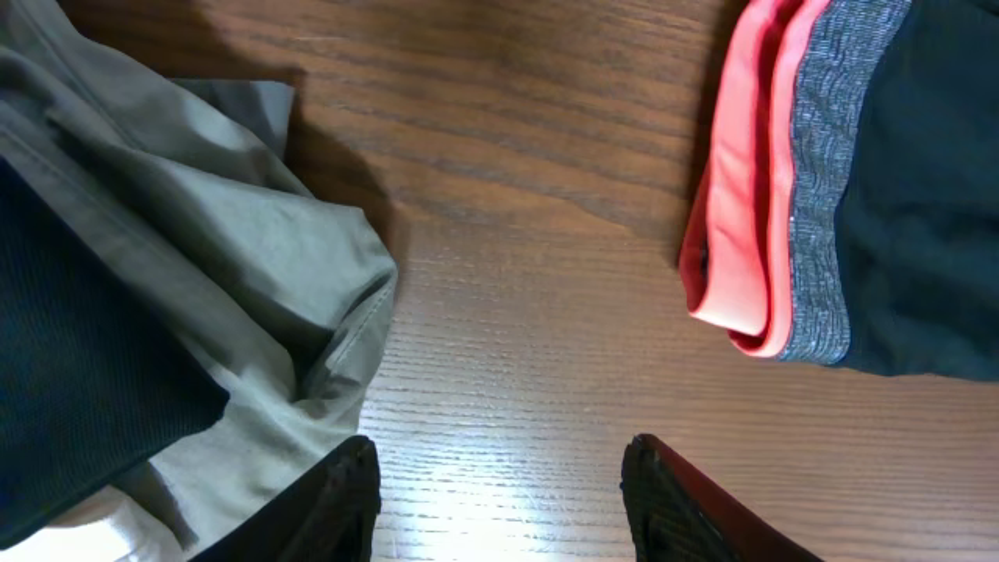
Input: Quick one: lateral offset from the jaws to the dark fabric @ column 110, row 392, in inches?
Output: left: 3.6 inches
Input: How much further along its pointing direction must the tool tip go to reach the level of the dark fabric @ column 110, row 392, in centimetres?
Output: about 2.3 centimetres
